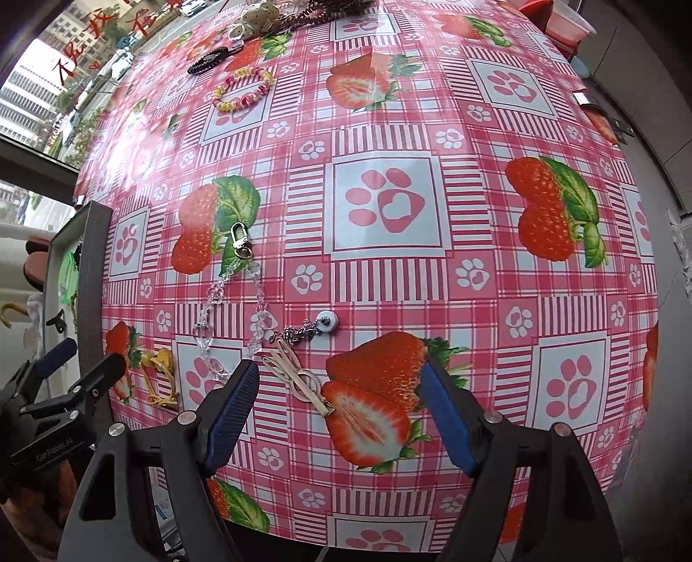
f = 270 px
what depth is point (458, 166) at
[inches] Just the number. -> 5.7
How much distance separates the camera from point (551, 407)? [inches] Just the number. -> 4.6
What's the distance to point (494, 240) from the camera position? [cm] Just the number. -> 13.5
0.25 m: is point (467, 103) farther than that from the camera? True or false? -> false
